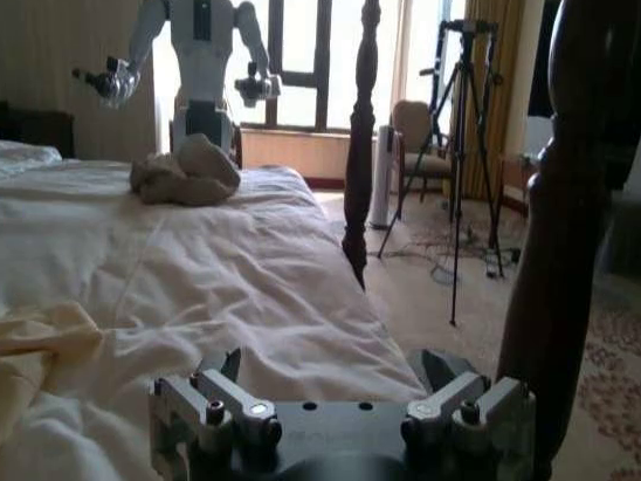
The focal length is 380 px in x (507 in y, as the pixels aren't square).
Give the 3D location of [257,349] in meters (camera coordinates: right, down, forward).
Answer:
(-0.083, 0.108, 0.501)

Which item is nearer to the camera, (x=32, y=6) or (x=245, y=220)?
(x=245, y=220)

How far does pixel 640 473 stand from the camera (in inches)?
49.93

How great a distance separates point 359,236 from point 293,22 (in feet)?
12.063

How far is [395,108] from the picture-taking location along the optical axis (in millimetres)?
4225

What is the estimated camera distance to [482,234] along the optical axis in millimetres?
3449

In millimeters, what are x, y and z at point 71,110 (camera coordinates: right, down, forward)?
(-2062, -807, 3058)

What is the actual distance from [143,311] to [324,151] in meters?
4.050

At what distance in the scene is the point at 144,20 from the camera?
5.535ft

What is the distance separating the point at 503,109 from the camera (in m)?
4.657

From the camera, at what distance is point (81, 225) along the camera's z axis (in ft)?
2.832

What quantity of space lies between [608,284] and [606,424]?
5.441 ft

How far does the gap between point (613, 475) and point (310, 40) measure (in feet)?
13.755

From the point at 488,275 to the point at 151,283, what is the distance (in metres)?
2.460

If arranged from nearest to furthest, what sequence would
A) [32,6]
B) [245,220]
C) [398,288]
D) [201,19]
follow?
[245,220]
[201,19]
[398,288]
[32,6]

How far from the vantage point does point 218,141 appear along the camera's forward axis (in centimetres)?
184.7

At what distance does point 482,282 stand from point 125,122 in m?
2.960

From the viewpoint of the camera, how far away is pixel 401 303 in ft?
7.067

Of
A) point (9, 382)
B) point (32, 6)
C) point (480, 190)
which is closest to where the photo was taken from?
point (9, 382)

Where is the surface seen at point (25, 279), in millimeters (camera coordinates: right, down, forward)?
(-506, 50, 630)

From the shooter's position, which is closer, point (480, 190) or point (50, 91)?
point (50, 91)

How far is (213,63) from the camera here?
1740 millimetres

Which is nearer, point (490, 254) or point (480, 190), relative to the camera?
point (490, 254)
